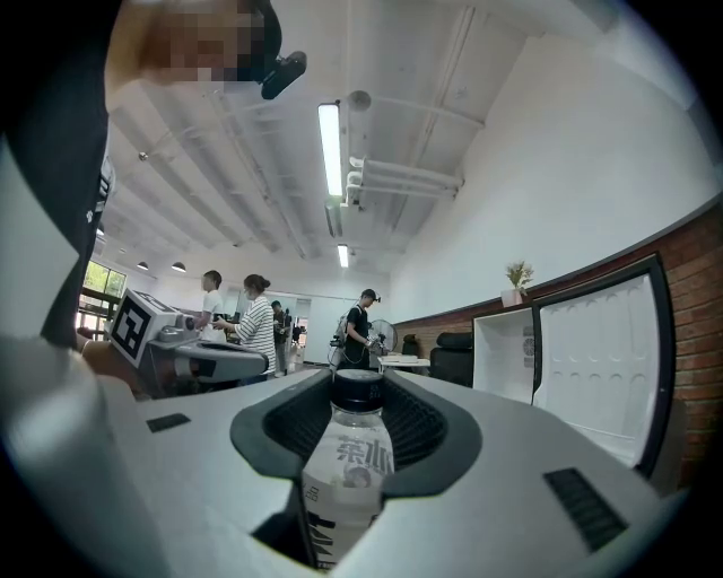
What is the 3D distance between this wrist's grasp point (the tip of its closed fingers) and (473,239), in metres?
1.954

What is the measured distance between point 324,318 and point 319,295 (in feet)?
2.572

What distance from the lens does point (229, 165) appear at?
2.254 metres

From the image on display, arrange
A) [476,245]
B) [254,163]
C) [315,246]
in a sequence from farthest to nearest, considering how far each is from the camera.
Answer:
[315,246]
[254,163]
[476,245]

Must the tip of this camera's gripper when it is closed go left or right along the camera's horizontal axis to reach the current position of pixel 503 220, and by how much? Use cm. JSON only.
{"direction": "right", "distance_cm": 120.3}

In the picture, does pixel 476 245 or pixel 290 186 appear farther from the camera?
pixel 290 186

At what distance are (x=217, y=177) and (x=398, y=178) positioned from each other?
11.576 feet

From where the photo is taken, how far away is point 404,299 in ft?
12.712

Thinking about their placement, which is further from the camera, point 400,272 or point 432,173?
point 400,272

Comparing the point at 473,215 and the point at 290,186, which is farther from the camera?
the point at 290,186

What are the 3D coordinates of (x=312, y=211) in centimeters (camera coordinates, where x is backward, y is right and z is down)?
(-360.6, -109.1, -175.1)

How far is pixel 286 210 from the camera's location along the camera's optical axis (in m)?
3.418

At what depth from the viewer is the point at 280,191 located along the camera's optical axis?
9.544 feet

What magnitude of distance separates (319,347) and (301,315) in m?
1.167

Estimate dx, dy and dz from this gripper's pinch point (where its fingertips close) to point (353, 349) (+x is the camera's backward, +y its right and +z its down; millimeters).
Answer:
(-2203, -95, 806)

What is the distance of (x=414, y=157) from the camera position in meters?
1.864

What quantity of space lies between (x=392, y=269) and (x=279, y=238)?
3718 mm

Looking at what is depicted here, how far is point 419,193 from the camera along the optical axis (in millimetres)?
1930

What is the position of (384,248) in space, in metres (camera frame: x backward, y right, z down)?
(-4.291, 0.628, -1.019)

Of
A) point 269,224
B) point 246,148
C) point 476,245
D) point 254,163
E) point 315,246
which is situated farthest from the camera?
point 315,246

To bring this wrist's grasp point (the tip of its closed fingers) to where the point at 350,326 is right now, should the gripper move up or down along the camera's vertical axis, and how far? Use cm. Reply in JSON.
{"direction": "down", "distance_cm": 47.6}

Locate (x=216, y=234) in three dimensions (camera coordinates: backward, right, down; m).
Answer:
(-4.597, -4.864, -1.834)

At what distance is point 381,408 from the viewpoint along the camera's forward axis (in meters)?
0.096

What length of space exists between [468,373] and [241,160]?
14.114 ft

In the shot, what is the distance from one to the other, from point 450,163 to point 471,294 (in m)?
1.686

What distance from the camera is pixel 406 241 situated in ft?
12.365

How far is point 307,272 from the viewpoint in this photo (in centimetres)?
554.2
